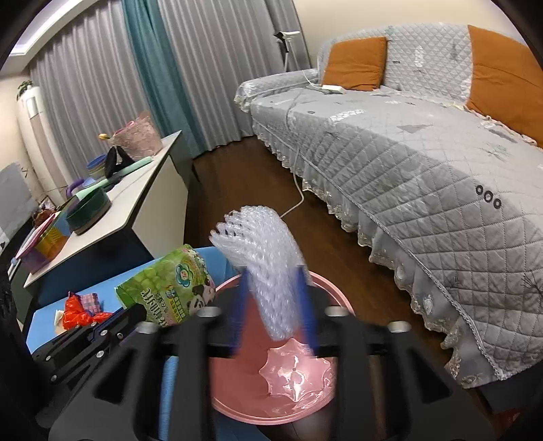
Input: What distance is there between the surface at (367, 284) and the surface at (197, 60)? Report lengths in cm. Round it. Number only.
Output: 222
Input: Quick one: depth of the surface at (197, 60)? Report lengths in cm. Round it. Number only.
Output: 147
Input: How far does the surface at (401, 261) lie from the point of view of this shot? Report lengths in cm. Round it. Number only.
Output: 41
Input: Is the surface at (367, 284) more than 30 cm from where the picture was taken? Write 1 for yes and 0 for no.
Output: 1
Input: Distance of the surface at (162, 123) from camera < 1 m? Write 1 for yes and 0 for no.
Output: 0
